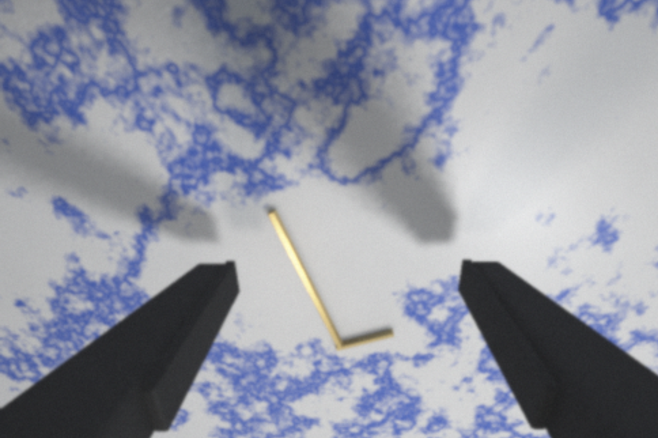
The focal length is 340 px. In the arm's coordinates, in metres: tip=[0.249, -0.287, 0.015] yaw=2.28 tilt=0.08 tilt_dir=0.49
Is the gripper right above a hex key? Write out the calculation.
Hex key: at (316, 294)
Spot straight below the gripper: (349, 247)
Gap right in the image ≈ -0.011 m
Gap up in the image ≈ -0.017 m
Image right, in the arm's axes = (cos(yaw), sin(yaw)) = (cos(2.28), sin(2.28)) = (-0.651, 0.759)
Image up, in the arm's axes = (-sin(yaw), cos(yaw)) = (-0.759, -0.651)
Move = gap right * image right + gap up * image up = -0.011 * (-0.651, 0.759) + (-0.017) * (-0.759, -0.651) = (0.020, 0.003) m
New position = tip + move = (0.249, -0.287) + (0.020, 0.003) = (0.269, -0.284) m
Distance to move = sqrt(0.020^2 + 0.003^2) = 0.02022 m
Lined up (within 0.02 m)? 0.02022 >= 0.02, so no
